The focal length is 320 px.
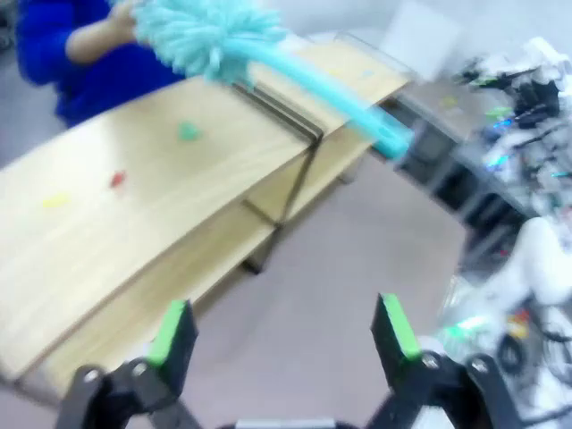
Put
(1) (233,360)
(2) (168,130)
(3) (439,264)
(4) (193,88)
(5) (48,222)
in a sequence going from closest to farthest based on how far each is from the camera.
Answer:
1. (5) (48,222)
2. (2) (168,130)
3. (4) (193,88)
4. (1) (233,360)
5. (3) (439,264)

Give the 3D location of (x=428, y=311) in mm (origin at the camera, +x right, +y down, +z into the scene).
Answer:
(347, 225, 723)

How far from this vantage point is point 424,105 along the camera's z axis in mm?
1685

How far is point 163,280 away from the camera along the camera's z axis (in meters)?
0.42

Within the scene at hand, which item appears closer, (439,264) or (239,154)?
(239,154)

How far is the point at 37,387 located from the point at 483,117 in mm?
2732

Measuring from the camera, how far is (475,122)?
71.83 inches

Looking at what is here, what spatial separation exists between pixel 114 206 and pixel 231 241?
0.807 feet

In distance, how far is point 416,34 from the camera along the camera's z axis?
1.79 meters

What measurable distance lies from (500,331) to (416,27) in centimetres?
187.5

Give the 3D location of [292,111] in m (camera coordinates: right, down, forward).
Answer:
(0.007, -0.137, 0.396)

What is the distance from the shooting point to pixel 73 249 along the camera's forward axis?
22.7 centimetres

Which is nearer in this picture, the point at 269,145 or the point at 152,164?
the point at 152,164

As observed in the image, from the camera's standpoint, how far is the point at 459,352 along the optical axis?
2.737 feet

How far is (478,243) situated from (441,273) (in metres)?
1.62

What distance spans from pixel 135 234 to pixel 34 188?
0.407 feet

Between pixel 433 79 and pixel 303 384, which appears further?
pixel 433 79

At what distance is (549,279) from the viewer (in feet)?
1.98

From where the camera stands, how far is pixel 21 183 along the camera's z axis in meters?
0.24

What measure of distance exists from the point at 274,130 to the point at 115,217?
221 millimetres

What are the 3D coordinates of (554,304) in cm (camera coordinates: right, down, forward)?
(68.2, 21.6, 60.4)

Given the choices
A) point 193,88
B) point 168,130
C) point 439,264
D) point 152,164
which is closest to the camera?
point 152,164

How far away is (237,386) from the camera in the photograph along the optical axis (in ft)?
1.67
